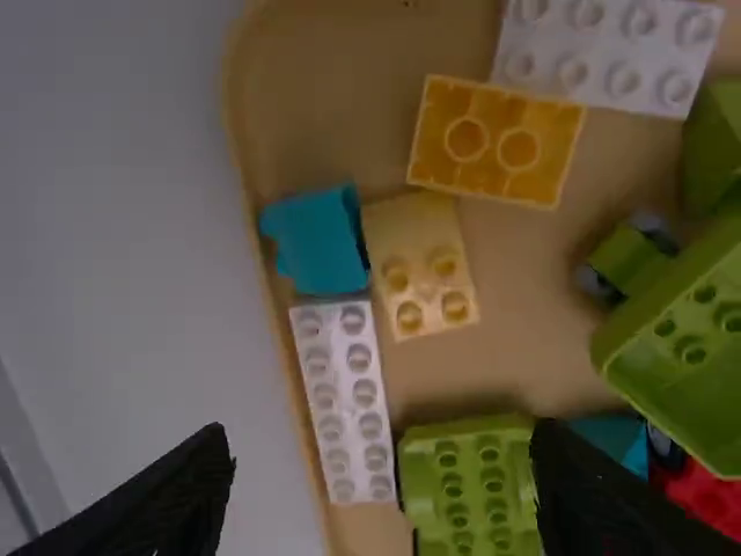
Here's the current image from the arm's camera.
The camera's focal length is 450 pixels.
The pale yellow block sideways from the fingers: how far (inches)?
Probably 0.5 inches right.
Going 5 inches along the direction the fingers point: short of the pale yellow block still? Return a boolean.
false
I'm the arm. In my wrist camera, how far is the pale yellow block above or below where I'm pointing (inches)?
Go 0.4 inches up.
